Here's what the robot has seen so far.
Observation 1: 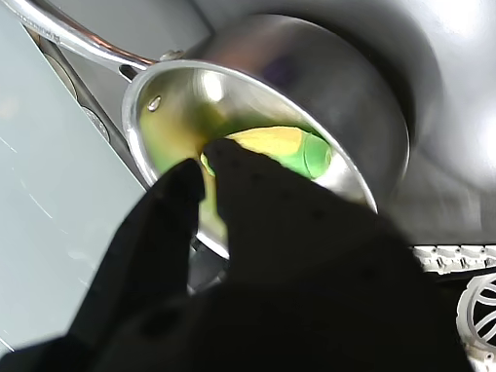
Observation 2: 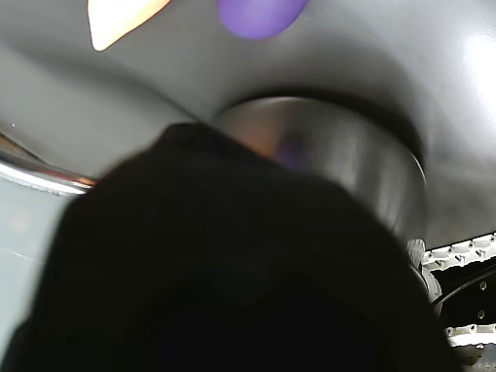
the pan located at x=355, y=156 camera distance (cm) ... 24
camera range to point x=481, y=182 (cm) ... 29
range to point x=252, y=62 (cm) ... 27
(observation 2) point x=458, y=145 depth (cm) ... 27
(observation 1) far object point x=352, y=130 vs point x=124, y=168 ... point x=124, y=168
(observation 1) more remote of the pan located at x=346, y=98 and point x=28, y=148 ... point x=28, y=148
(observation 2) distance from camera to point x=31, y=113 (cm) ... 41
